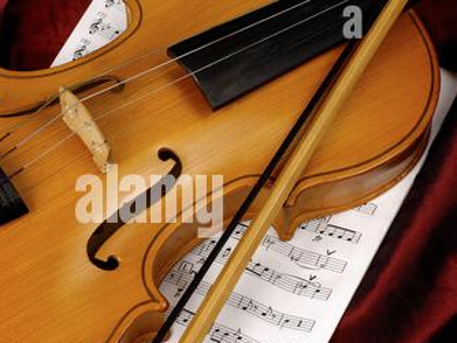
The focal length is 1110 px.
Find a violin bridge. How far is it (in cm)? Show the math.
Pixel: (85, 129)
Opposite edges: (60, 88), (110, 167)
Size in the image = √((110 - 60)² + (167 - 88)²) = 93 px
Actual size ≈ 4.3 cm
Depth = focal length × actual size / size in the image = 1110 × 4.3 / 93 = 51.3 cm
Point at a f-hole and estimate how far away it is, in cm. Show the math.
Pixel: (130, 207)
Opposite edges: (90, 260), (178, 156)
Size in the image = √((178 - 90)² + (260 - 156)²) = 136 px
Actual size ≈ 6.2 cm
Depth = focal length × actual size / size in the image = 1110 × 6.2 / 136 = 50.6 cm
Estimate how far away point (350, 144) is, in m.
0.53
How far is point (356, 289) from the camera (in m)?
0.57
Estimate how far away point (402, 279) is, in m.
0.58
